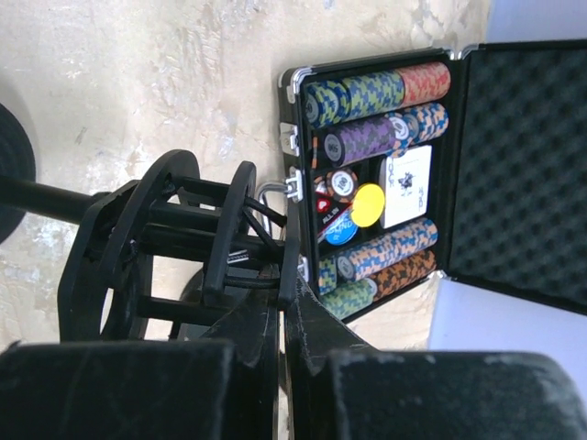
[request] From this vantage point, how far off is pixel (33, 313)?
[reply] 319 millimeters
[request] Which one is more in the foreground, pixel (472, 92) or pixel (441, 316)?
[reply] pixel (472, 92)
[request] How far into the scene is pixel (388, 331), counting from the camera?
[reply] 611 millimeters
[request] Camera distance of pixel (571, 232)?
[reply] 449 millimeters
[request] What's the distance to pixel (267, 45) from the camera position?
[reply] 353 millimeters
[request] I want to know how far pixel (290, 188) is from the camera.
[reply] 379 millimeters
